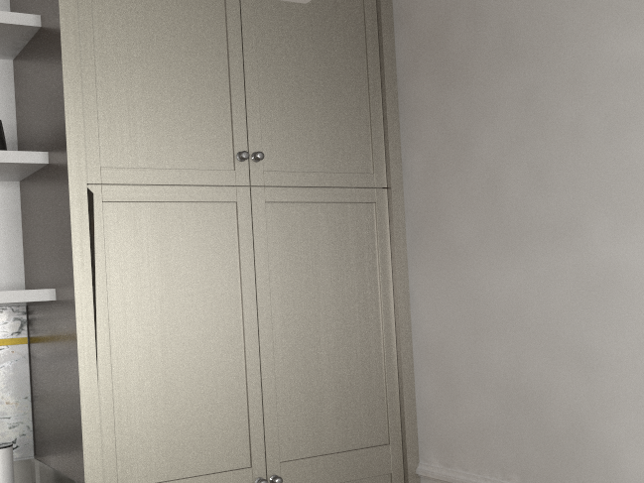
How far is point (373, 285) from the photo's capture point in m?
2.72

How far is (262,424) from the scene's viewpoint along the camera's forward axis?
247 centimetres

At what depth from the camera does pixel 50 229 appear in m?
2.39

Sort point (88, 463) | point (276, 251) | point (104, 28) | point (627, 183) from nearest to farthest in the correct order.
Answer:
point (627, 183) → point (88, 463) → point (104, 28) → point (276, 251)

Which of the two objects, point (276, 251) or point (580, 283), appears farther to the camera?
point (276, 251)

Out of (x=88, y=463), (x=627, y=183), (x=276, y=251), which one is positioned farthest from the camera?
(x=276, y=251)

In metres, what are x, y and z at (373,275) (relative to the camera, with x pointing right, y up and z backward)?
(0.16, -0.10, -2.72)

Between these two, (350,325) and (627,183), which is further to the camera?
(350,325)

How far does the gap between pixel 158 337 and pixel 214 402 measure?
245mm

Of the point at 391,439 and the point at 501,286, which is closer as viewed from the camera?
the point at 501,286

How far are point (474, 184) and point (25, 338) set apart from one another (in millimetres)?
1409

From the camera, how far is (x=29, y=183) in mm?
2574

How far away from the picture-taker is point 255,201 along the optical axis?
99.1 inches

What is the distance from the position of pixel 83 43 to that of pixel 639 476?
173cm

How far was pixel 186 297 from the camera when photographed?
7.85 ft

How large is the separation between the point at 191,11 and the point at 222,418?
1134mm

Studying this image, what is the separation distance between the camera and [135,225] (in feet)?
7.66

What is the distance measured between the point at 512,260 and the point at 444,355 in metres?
0.41

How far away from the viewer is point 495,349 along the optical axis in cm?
242

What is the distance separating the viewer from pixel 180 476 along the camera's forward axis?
2.34 meters

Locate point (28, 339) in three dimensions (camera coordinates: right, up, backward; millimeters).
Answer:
(-895, -299, -2648)

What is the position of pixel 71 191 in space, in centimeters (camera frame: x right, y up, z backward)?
(-63, 13, -222)

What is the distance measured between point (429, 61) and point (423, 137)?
222mm
